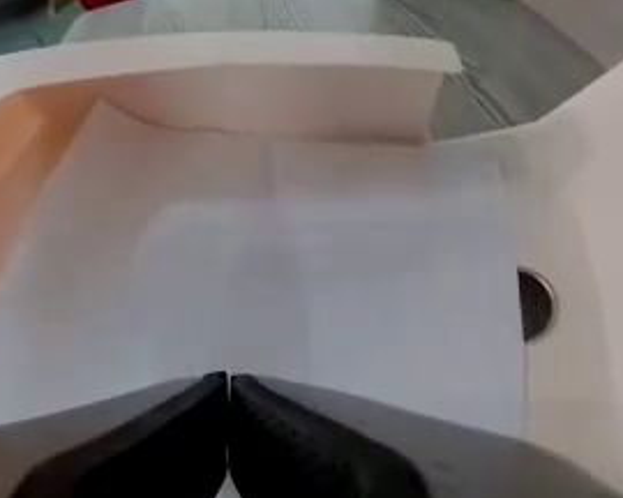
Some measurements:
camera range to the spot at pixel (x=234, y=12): 26.2cm
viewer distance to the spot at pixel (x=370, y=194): 14.8cm
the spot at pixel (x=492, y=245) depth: 13.8cm
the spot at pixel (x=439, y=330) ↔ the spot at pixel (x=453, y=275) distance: 2.2cm
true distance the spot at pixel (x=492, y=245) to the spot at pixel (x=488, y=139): 5.9cm
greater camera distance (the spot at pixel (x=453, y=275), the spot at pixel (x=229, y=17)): the spot at pixel (x=229, y=17)
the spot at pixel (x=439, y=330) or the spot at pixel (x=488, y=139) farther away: the spot at pixel (x=488, y=139)
